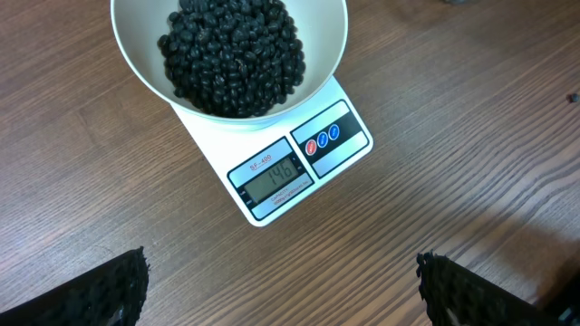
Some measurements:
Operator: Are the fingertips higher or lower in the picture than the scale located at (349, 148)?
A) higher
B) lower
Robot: B
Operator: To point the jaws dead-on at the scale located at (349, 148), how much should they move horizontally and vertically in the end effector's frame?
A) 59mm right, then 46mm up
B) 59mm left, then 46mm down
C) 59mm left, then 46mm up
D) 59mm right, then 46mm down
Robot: D
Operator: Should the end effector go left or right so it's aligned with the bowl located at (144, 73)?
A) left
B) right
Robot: A
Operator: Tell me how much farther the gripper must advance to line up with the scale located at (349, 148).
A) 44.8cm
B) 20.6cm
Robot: B
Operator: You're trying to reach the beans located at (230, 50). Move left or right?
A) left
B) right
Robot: A
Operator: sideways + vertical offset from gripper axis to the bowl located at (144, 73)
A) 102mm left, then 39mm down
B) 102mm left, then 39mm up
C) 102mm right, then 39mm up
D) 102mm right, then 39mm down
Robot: B
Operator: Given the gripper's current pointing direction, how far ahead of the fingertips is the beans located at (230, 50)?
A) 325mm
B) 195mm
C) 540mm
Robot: B
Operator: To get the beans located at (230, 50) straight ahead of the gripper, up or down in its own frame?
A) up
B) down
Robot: A
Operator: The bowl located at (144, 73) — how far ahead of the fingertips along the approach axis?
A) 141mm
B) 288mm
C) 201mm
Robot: A
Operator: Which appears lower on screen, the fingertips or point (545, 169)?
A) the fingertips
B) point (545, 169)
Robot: A
